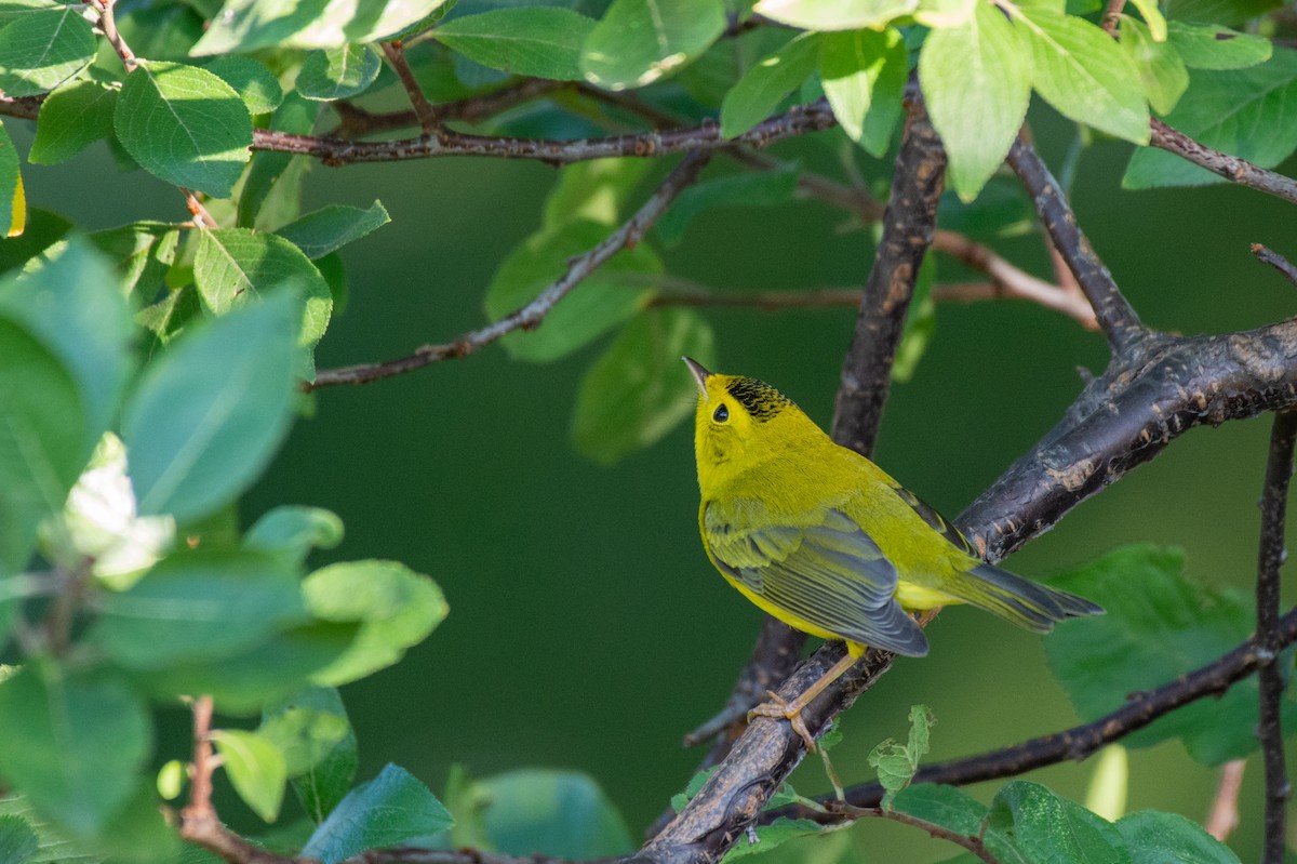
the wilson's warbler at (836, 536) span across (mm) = 56
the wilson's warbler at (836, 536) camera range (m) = 0.375
